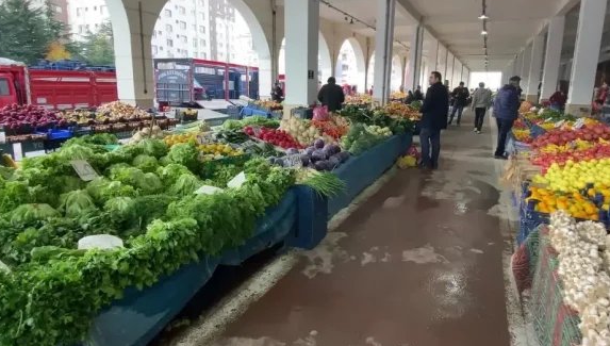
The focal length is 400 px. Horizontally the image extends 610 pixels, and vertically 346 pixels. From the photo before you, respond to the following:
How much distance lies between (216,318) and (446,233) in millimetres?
2716

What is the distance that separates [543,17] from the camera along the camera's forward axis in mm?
15347

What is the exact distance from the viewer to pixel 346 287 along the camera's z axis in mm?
3314

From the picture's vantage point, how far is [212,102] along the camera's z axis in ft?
49.6

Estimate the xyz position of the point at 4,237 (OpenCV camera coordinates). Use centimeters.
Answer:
(-163, 35, 224)

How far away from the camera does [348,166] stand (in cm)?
498

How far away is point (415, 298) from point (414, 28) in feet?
52.3

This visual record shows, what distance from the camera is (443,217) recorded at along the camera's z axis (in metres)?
4.97

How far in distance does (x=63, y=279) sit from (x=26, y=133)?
18.0ft

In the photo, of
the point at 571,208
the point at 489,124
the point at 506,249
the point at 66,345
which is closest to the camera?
the point at 66,345

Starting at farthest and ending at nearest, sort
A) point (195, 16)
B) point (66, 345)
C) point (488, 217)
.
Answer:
point (195, 16) → point (488, 217) → point (66, 345)

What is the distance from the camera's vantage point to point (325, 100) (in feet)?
31.6

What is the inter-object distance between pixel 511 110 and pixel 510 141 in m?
0.81

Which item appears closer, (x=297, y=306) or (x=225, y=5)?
(x=297, y=306)

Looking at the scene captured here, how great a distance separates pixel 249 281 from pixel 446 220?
2.64 meters

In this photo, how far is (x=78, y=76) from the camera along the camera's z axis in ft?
42.7

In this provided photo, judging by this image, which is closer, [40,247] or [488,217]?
[40,247]

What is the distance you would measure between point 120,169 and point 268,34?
12697 mm

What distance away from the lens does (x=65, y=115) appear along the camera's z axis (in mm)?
7342

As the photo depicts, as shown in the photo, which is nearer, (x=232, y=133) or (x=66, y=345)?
(x=66, y=345)

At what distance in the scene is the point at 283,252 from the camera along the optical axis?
3.95 m

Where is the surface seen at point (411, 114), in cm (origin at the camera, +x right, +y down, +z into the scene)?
(280, -154, 1031)

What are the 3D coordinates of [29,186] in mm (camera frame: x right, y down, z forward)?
(-1893, 91, 2817)
